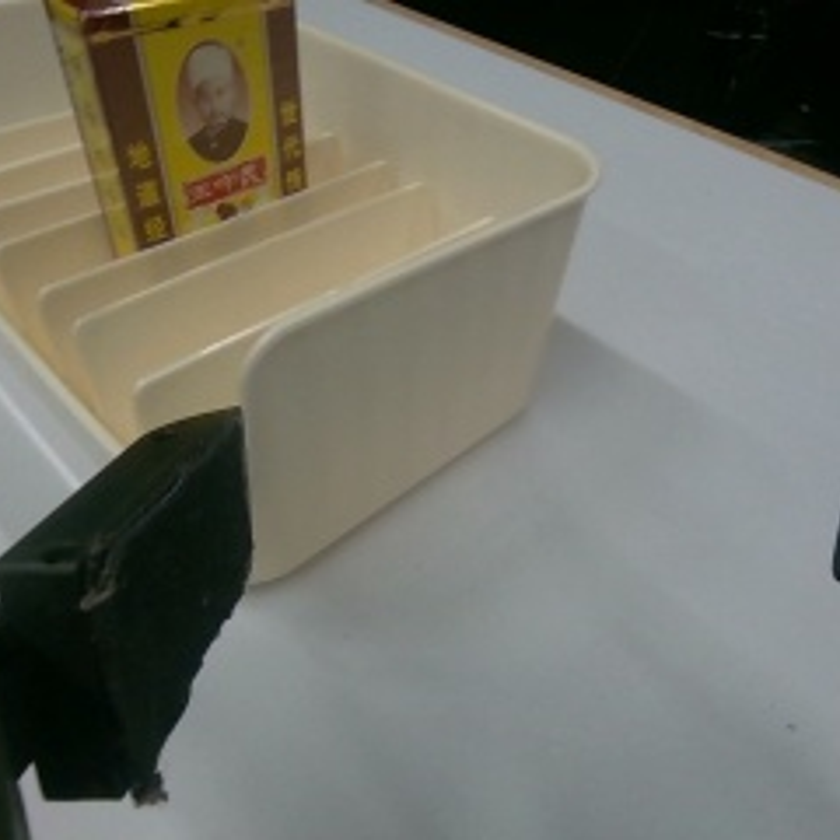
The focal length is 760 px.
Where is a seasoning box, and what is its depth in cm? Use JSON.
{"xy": [176, 64], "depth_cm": 19.4}
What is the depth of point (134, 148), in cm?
20.0
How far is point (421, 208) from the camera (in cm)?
26.0
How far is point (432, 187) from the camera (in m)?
0.26
